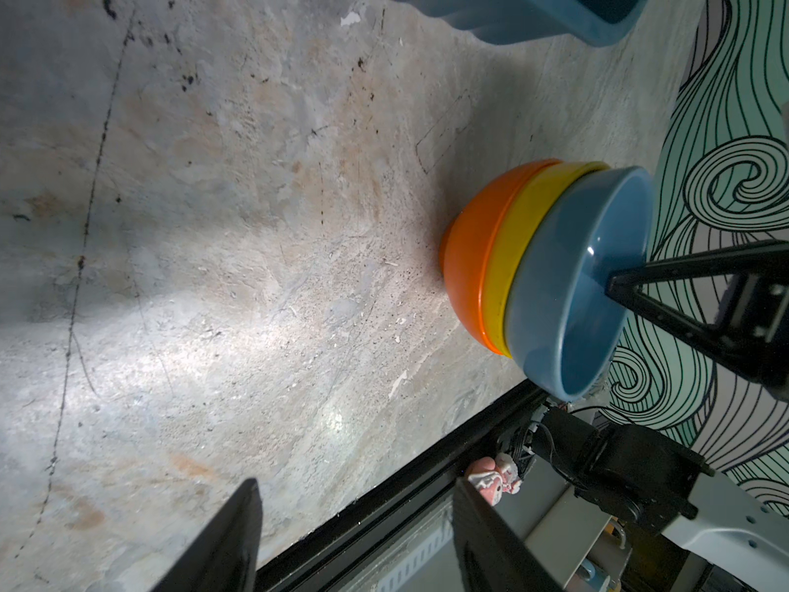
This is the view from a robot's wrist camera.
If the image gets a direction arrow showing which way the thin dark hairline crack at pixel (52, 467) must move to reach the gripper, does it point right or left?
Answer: right
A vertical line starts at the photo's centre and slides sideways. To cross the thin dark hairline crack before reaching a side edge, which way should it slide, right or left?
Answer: left
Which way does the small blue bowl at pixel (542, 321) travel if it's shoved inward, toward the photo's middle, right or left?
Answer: left
